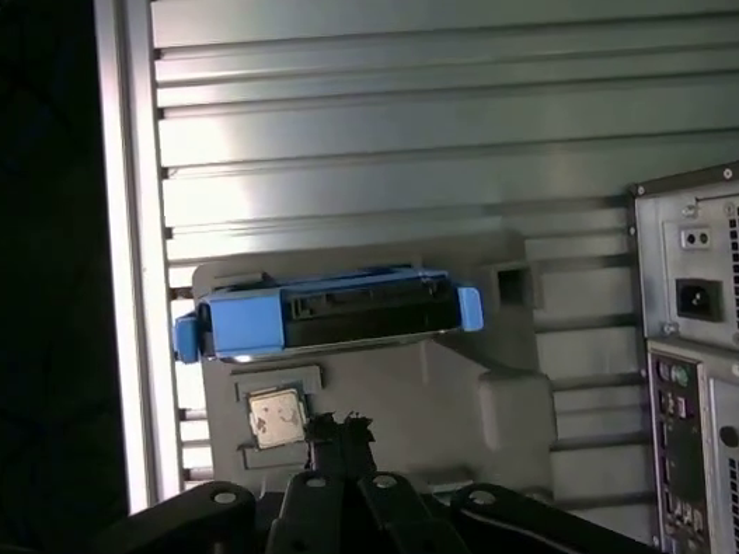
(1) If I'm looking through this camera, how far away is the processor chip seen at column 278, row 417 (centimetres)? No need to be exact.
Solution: 34 cm
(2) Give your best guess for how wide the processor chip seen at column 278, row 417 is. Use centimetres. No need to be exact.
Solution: 3 cm
